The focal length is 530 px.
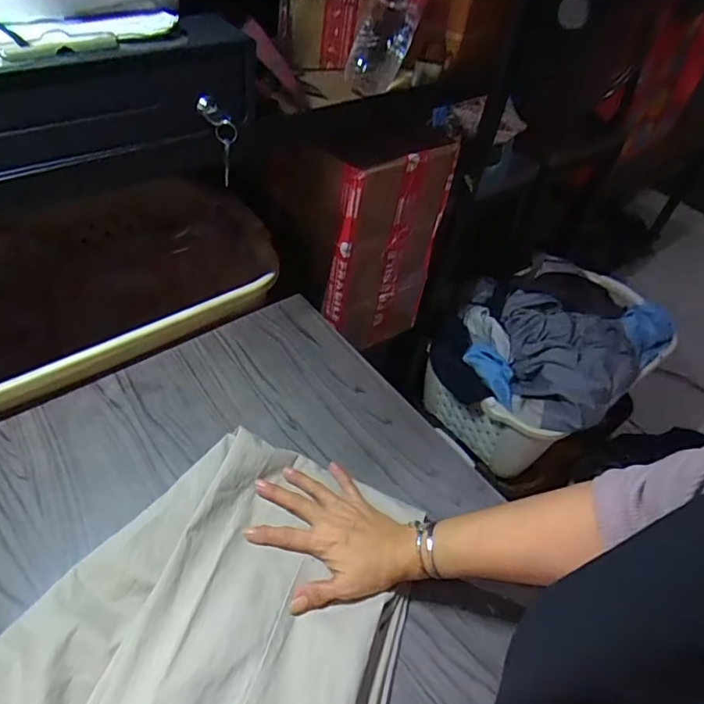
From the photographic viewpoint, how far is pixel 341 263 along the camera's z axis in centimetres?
85.1

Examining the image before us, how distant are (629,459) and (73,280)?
4.153 ft

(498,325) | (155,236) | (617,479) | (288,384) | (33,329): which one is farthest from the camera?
(498,325)

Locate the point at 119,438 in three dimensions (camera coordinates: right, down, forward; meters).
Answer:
(-0.275, 0.103, 0.609)

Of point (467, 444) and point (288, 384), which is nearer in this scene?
point (288, 384)

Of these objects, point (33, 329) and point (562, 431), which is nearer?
point (33, 329)

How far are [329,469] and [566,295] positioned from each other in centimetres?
87.2

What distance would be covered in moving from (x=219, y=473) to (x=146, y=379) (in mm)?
194

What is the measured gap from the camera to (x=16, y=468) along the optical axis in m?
0.560

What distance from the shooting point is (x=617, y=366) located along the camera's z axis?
1.148 metres

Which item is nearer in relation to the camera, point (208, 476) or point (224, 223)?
point (208, 476)

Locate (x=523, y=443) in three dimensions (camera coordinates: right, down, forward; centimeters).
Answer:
(36.3, 19.7, 118.0)

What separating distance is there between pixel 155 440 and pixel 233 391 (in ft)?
0.373

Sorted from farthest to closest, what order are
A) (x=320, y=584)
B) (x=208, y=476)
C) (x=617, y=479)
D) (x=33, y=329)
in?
1. (x=33, y=329)
2. (x=208, y=476)
3. (x=320, y=584)
4. (x=617, y=479)

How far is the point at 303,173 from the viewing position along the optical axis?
2.896ft

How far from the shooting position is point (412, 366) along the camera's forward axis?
50.75 inches

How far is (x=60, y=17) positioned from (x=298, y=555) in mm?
550

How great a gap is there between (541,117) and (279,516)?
899 millimetres

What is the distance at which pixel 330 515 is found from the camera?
54.3 centimetres

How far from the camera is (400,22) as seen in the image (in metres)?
0.690

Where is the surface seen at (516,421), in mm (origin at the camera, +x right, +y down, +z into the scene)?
(330, 141, 1112)

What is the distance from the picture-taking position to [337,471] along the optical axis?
0.600 m

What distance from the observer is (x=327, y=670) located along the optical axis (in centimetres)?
45.8
